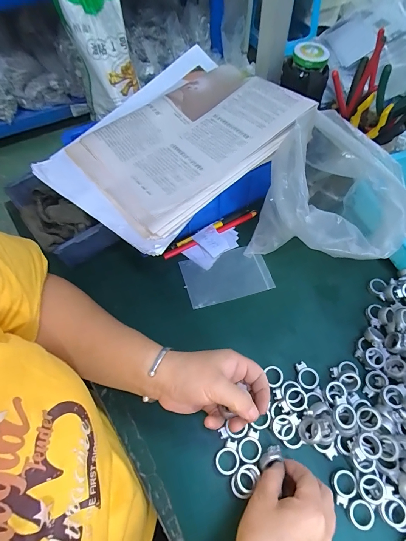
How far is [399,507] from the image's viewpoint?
10.28 inches

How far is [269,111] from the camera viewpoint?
39.9 cm

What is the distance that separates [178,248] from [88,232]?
0.12m

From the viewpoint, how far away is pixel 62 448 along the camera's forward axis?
0.21 meters

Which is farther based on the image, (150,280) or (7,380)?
(150,280)

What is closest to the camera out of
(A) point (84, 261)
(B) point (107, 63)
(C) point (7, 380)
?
(C) point (7, 380)

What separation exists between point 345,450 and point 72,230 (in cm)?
44.1

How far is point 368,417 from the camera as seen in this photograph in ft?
1.00

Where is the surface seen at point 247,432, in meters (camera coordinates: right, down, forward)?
(0.052, 0.186, 0.310)

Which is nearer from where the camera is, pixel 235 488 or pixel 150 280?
pixel 235 488

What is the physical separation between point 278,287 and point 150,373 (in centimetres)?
22.7

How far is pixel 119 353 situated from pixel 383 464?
30.8 cm

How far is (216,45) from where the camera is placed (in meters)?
1.67

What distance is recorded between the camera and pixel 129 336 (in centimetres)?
29.8

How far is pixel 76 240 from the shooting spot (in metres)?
0.41

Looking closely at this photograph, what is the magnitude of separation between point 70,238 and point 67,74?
2189 mm

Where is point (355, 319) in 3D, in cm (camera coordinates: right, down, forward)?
(21.7, 7.1, 38.2)

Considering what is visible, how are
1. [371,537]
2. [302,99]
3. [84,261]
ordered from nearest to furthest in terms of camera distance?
[371,537] < [302,99] < [84,261]

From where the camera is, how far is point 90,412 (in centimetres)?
24.7

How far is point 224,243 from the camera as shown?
442 mm

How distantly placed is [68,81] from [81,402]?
7.819 feet

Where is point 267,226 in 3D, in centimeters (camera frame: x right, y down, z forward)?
(10.1, -6.3, 43.8)

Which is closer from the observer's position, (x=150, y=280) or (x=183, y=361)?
(x=183, y=361)
